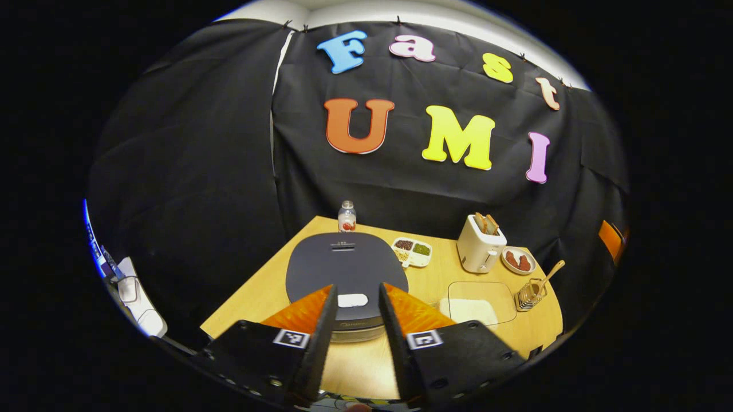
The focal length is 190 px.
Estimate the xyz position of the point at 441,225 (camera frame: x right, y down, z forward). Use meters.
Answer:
(0.358, 0.094, 0.784)

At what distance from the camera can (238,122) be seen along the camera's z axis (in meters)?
0.569

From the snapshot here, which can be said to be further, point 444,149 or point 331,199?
point 331,199

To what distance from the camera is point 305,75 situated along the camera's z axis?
0.634 meters

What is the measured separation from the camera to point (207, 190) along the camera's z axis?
535 millimetres

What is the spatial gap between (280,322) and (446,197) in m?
0.785

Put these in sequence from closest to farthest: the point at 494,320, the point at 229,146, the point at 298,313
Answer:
1. the point at 298,313
2. the point at 494,320
3. the point at 229,146

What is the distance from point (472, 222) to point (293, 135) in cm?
85.8

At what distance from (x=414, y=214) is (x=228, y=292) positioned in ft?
3.485

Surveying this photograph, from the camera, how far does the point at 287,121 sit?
735 millimetres

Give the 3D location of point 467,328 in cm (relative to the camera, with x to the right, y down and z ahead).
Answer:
(5.2, 6.9, 6.1)

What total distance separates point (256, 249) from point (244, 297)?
0.560m

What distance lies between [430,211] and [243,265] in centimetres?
98.2

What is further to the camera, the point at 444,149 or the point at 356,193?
the point at 356,193

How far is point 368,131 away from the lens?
74.1 cm

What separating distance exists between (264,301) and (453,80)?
1141mm

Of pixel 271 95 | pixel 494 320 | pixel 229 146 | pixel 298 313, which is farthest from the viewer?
pixel 271 95

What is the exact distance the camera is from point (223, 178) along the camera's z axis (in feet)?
1.962

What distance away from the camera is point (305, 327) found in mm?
75

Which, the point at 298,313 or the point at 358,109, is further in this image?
the point at 358,109

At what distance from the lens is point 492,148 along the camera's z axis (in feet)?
2.042

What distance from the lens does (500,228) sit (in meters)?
0.734

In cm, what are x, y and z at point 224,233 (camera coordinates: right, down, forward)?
(-63.5, 13.5, 65.0)
